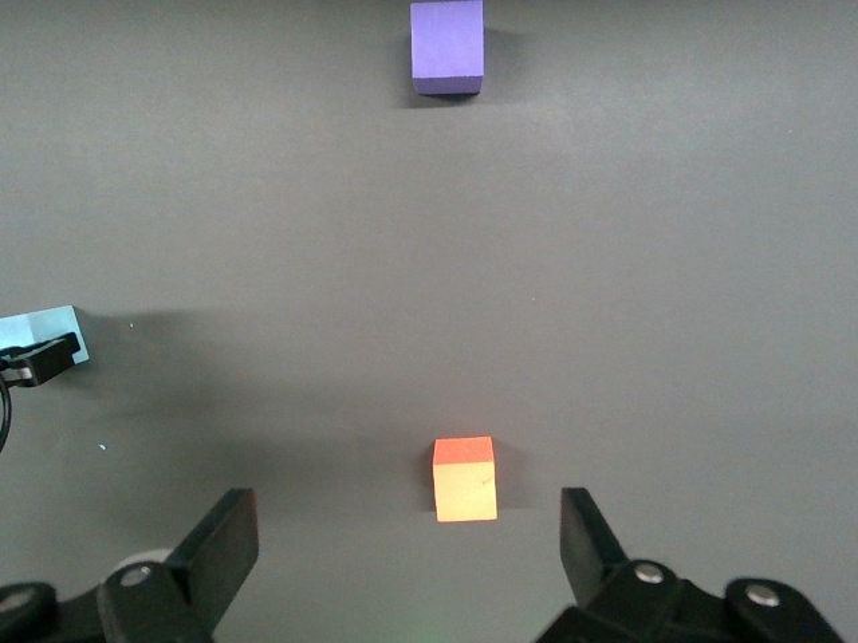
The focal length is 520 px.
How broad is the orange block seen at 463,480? 6.1 centimetres
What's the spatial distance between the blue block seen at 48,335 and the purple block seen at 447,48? 47.8 centimetres
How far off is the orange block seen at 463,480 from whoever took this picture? 51.4 centimetres
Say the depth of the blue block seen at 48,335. 52.1 centimetres
